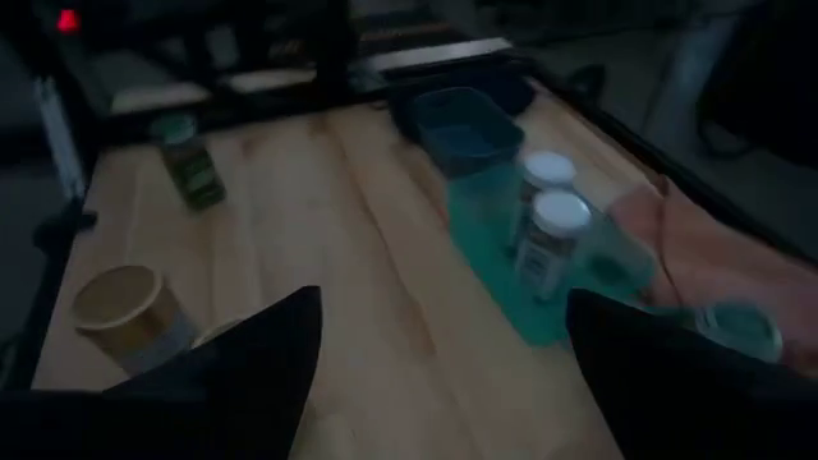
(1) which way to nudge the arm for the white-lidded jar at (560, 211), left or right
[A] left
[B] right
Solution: B
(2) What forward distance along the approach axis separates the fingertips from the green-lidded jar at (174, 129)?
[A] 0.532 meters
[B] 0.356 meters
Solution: B
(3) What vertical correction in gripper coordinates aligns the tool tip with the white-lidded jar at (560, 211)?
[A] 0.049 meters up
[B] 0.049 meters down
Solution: B
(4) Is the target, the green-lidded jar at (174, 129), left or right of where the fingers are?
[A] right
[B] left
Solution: B
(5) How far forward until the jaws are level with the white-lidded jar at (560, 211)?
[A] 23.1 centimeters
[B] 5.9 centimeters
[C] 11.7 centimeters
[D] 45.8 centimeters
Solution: A
